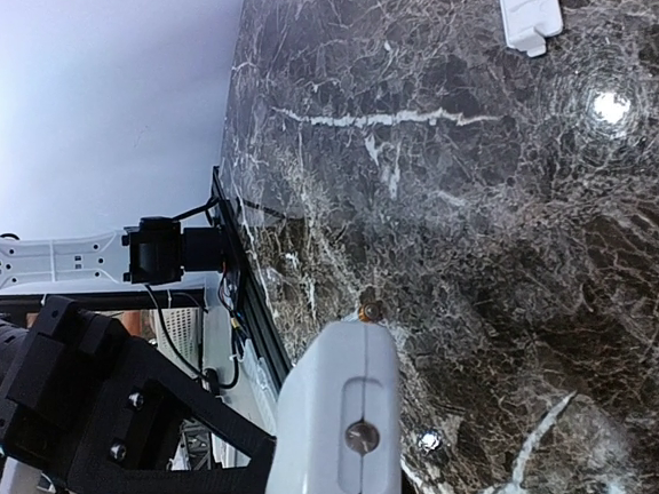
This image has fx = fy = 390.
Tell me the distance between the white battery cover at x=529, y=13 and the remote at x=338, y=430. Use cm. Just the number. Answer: 13.5
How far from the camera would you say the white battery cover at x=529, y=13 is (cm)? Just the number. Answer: 10.4
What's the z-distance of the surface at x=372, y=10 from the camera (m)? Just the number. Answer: 0.197
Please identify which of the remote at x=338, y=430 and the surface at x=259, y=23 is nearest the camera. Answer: remote at x=338, y=430
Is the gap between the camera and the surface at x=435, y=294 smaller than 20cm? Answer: Yes.
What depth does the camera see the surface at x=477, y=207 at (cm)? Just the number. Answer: 13.9
